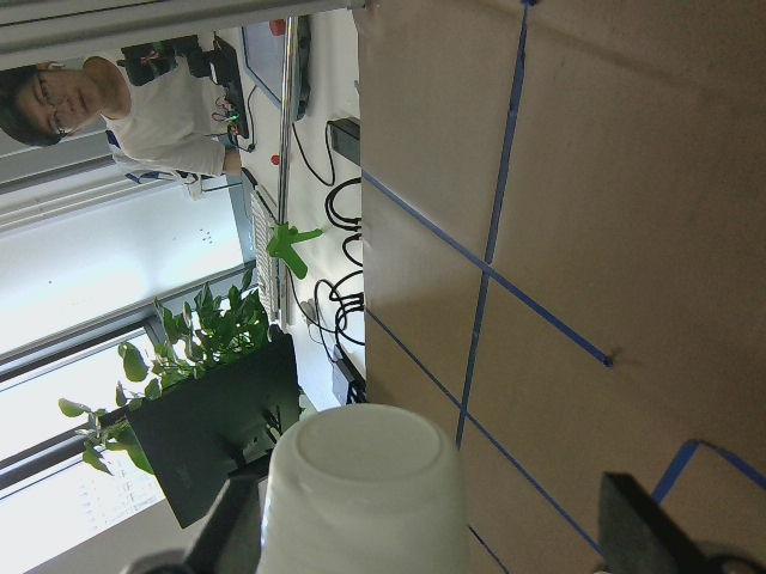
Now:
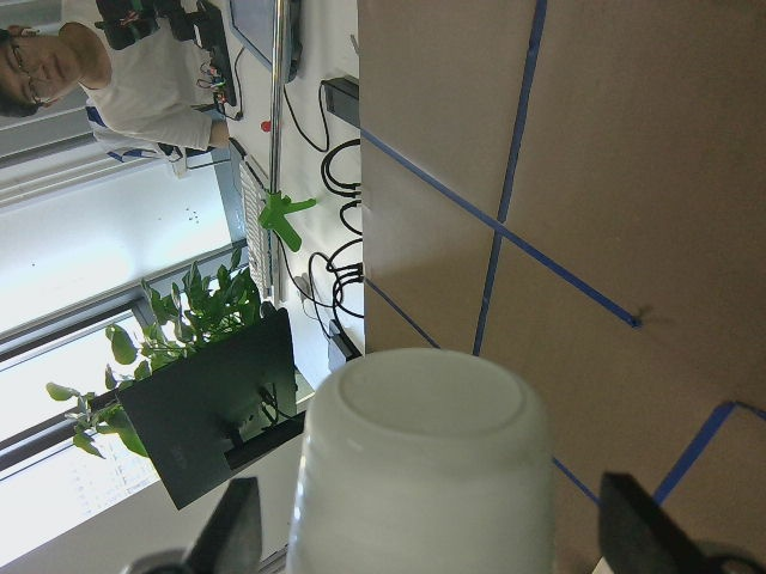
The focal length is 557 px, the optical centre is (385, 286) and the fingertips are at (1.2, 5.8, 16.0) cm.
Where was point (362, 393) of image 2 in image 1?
[315, 444]
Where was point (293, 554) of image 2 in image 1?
[260, 571]
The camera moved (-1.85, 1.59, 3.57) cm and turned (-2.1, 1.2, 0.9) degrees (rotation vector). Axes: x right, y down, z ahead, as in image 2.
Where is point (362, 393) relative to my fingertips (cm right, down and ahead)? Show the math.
Same point in image 1: (315, 444)
Lens distortion: small
With the camera's turn undone = (315, 444) rotated by (2.1, -1.2, -0.9) degrees = (306, 424)
Parallax in x = 306 - 362 = -56 px
Pixels from centre = 306 - 385 = -79 px
Depth = (focal length * move right - pixels from centre * move ahead) / parallax = (557 * (-1.85) - (-79) * 3.57) / (-56) = (-1030.45 - (-282.03)) / (-56) = -748.42 / (-56) = 13.4 cm
Right of the camera = (x - centre x) * depth / focal length = (362 - 385) * 13.4 / 557 = -0.6 cm
Down from the camera = (y - centre y) * depth / focal length = (393 - 286) * 13.4 / 557 = 2.6 cm
Offset = (right, down, depth) - fingertips = (-0.6, 2.6, 13.4) - (1.2, 5.8, 16.0) = (-1.8, -3.2, -2.6) cm
Between the fingers? no
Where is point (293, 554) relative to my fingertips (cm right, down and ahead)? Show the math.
Same point in image 1: (260, 571)
Lens distortion: small
With the camera's turn undone = (260, 571) rotated by (2.1, -1.2, -0.9) degrees = (254, 549)
Parallax in x = 254 - 293 = -39 px
Pixels from centre = 254 - 385 = -131 px
Depth = (focal length * move right - pixels from centre * move ahead) / parallax = (557 * (-1.85) - (-131) * 3.57) / (-39) = (-1030.45 - (-467.67)) / (-39) = -562.78 / (-39) = 14.4 cm
Right of the camera = (x - centre x) * depth / focal length = (293 - 385) * 14.4 / 557 = -2.4 cm
Down from the camera = (y - centre y) * depth / focal length = (554 - 286) * 14.4 / 557 = 6.9 cm
Offset = (right, down, depth) - fingertips = (-2.4, 6.9, 14.4) - (1.2, 5.8, 16.0) = (-3.6, 1.1, -1.6) cm
Between the fingers? maybe
